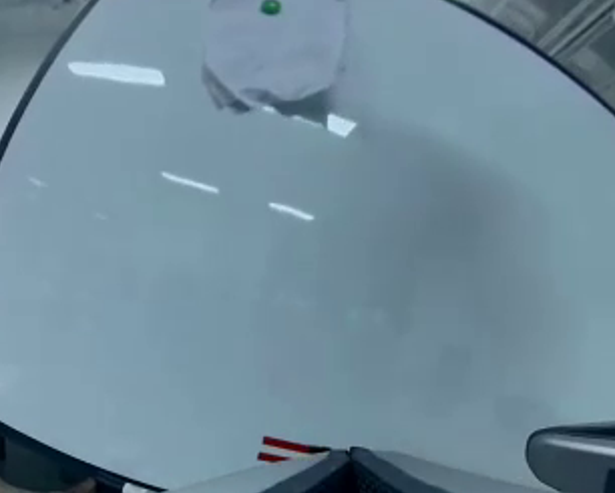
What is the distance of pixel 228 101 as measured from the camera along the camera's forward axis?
38.8cm

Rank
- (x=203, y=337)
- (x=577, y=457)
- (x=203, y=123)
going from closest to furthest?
(x=577, y=457) → (x=203, y=337) → (x=203, y=123)

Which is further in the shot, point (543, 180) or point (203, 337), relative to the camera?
point (543, 180)

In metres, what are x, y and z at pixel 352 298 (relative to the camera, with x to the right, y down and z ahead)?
(0.054, 0.062, 0.355)

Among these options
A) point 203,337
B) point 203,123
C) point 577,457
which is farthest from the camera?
point 203,123

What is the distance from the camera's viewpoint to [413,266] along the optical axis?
0.37 metres

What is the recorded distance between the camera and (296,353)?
0.34 metres

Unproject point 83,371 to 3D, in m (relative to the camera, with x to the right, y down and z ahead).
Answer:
(-0.280, 0.141, 0.313)

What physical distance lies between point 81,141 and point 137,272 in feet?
0.67

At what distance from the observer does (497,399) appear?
0.34 m

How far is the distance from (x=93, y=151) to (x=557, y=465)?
53.7cm

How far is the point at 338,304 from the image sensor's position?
352 mm

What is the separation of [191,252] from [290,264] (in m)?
0.12

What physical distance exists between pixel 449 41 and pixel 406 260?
40.0 cm

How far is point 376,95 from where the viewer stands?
0.41 m

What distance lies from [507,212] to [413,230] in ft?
0.54

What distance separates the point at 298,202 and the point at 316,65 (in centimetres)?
18.3

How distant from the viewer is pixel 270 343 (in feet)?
1.11

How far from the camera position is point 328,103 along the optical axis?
403mm

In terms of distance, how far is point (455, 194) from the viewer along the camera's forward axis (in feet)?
1.30

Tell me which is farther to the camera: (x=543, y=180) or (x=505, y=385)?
(x=543, y=180)

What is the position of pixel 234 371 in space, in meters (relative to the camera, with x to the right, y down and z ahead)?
(-0.087, 0.141, 0.329)
